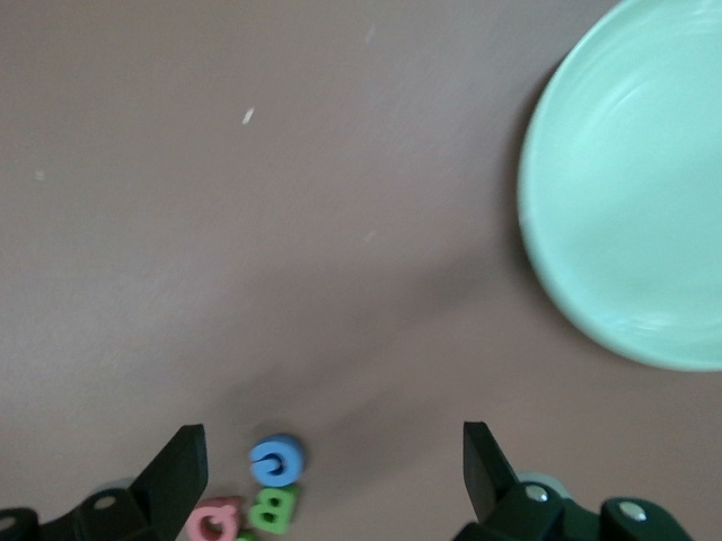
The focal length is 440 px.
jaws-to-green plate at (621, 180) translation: Right: 15.4 cm / up: 10.1 cm / forward: 8.6 cm.
